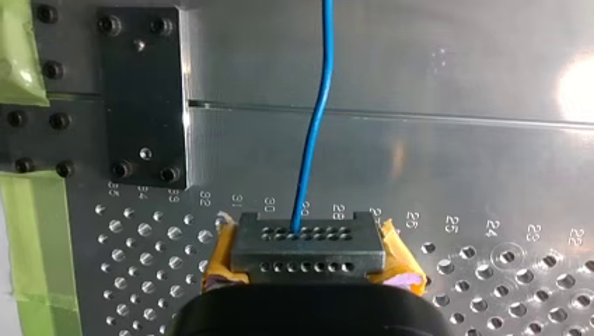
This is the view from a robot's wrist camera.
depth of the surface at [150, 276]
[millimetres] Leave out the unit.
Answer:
273
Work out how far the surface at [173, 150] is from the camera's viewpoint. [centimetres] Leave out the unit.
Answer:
24.1
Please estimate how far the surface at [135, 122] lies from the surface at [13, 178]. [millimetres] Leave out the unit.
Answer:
101
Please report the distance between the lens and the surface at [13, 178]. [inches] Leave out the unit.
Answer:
10.8
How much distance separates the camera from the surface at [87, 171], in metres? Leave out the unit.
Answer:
0.262
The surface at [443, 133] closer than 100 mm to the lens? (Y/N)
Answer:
N.
